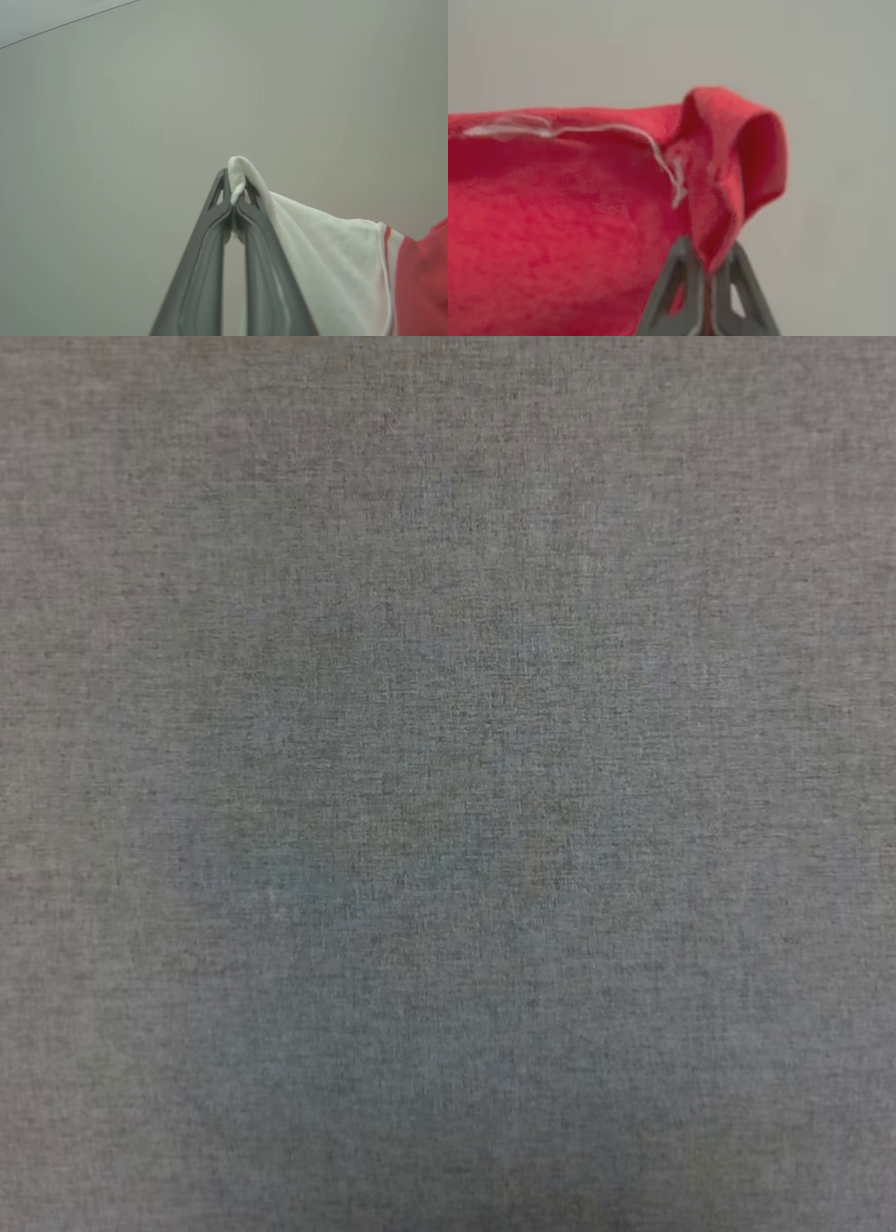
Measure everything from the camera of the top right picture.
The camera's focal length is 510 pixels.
How far from the point at (861, 156) is the point at (828, 230)? I need it in cm. Just the number.

5.7

What's the z-distance of the point at (636, 33) from the camera? I need it in cm. Just the number.

36.2

Please report the distance between the lens and the point at (861, 156). I need it in cm. Just the number.

33.4

